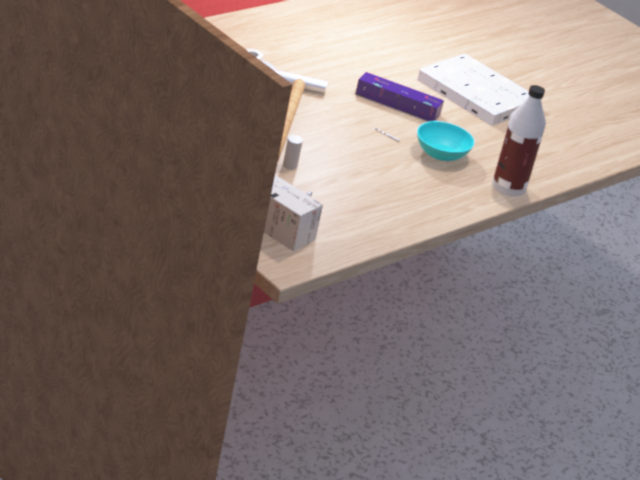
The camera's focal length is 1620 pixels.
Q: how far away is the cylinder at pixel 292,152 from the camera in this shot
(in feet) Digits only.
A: 10.0
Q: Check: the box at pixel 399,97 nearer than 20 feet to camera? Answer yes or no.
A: Yes.
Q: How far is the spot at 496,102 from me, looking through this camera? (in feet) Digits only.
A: 11.1
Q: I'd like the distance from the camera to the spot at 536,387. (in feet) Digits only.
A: 13.6
